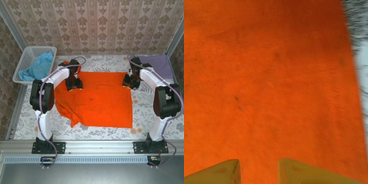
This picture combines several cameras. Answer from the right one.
distance from fingertips to the orange t-shirt at (x=217, y=69), in millimeters?

about 92 millimetres

